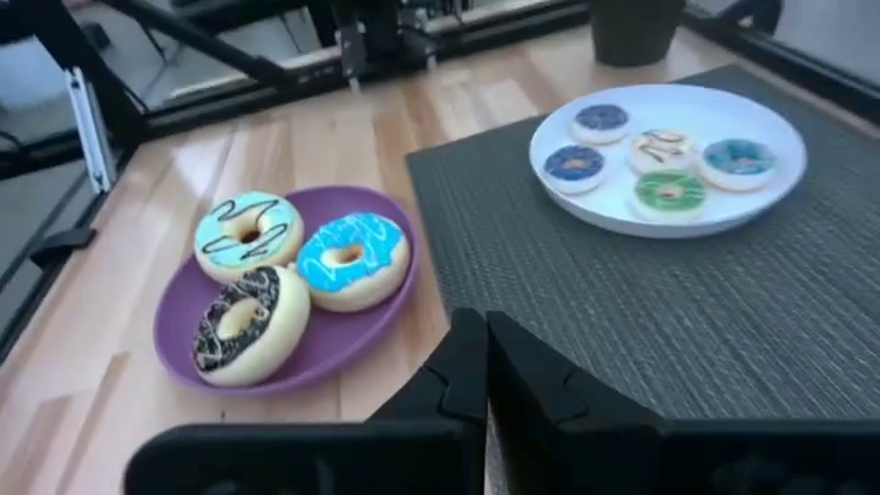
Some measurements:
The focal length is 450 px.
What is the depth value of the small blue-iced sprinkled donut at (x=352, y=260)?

The z-distance from the camera to the small blue-iced sprinkled donut at (x=352, y=260) is 32.0 centimeters.

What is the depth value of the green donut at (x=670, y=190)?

The z-distance from the camera to the green donut at (x=670, y=190) is 31.7 centimeters.

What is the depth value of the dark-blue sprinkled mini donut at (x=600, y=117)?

The z-distance from the camera to the dark-blue sprinkled mini donut at (x=600, y=117) is 40.0 centimeters.

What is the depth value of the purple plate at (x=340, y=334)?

The z-distance from the camera to the purple plate at (x=340, y=334) is 30.0 centimeters.

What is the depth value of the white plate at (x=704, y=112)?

The z-distance from the camera to the white plate at (x=704, y=112) is 39.3 centimeters.

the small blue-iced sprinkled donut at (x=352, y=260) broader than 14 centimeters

No

